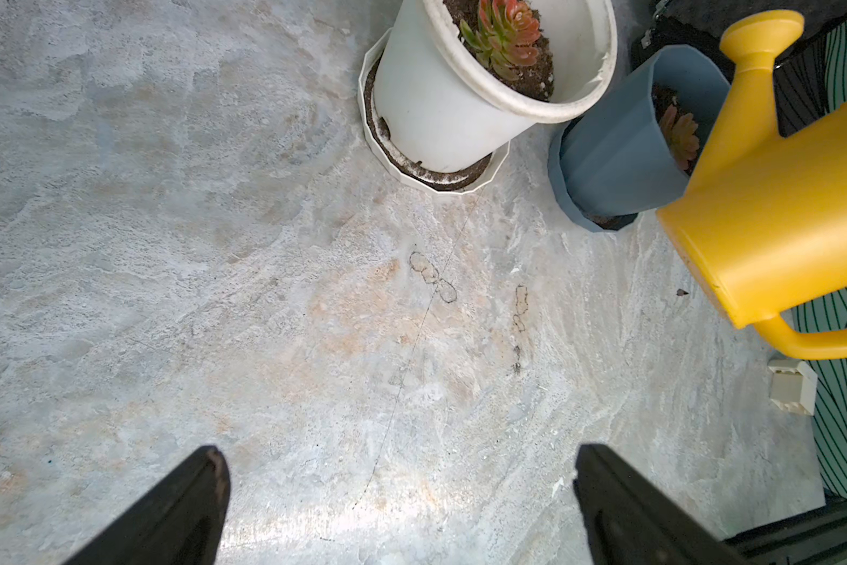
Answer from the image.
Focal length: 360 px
Robot, how far are your fingertips from the blue pot at (615, 173)? (Unit: cm) No need to be exact. -> 36 centimeters
What translation, sideways and vertical only, points the jaws at the yellow watering can at (798, 213)? (Unit: cm) No need to be exact. -> Right 21 centimeters / up 2 centimeters
How far ahead of the fingertips, along the approach axis, is the white pot at (449, 112)? (Unit: cm) No need to be exact. -> 21 centimeters
How far into the scene is the succulent at (503, 38), counting from the camera? (Unit: cm) No need to be exact. -> 27 centimeters
If I wanted my jaws lined up with the white pot at (449, 112), how far would I slide sideways? (Unit: cm) No need to be exact. -> Right 3 centimeters
gripper to the succulent at (503, 38): go left or go right? -> Right
